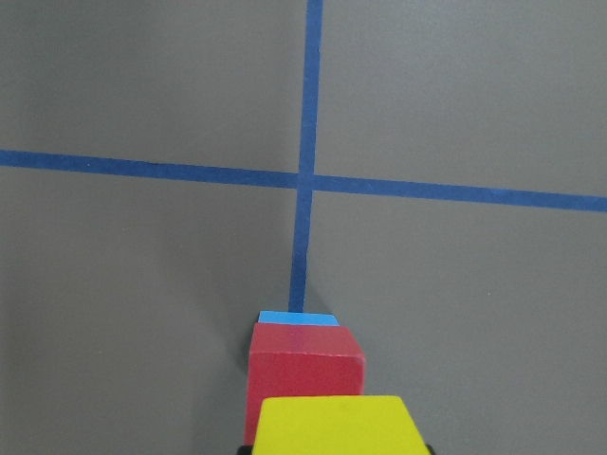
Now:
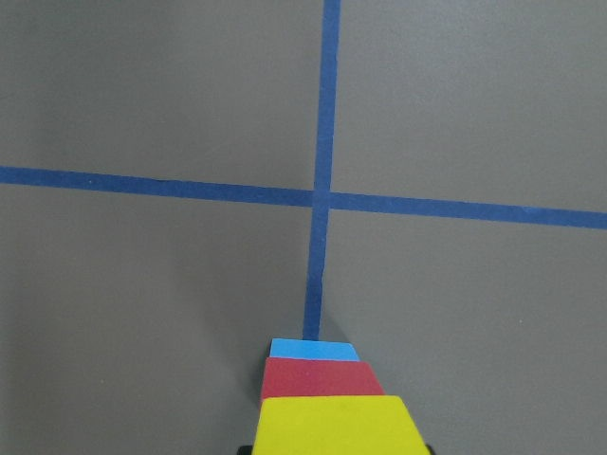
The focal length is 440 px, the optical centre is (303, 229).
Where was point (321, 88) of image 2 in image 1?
[305, 78]
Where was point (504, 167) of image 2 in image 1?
[473, 152]
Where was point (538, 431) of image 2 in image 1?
[505, 395]
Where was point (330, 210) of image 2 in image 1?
[314, 192]
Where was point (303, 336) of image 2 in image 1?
[289, 309]
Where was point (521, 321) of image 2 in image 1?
[489, 294]
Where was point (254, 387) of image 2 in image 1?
[243, 355]
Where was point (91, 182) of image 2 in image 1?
[89, 165]
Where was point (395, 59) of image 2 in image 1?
[373, 51]
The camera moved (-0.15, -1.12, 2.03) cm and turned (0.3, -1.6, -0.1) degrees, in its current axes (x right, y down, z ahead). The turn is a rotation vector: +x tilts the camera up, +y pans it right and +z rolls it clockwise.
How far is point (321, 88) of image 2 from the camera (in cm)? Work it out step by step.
In image 1: (305, 78)
Lens distortion: small
Without the rotation = (305, 78) rotated by (-0.3, 1.6, 0.1) degrees = (318, 81)
Disparity in y = 81 − 88 = -7 px, too small to triangulate
Depth by eye ≈ 26.2 cm
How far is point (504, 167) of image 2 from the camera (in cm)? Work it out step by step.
In image 1: (473, 152)
Lens distortion: small
Without the rotation = (473, 152) rotated by (-0.3, 1.6, 0.1) degrees = (487, 154)
Disparity in x = 487 − 504 = -17 px
Pixels from centre = 487 − 303 = 184 px
Depth = (focal length × move right − pixels from centre × move ahead) ÷ disparity = (440 × (-0.15) − 184 × 2.03) ÷ (-17) = (-66 − 373.52) ÷ (-17) = -439.52 ÷ (-17) = 25.9 cm
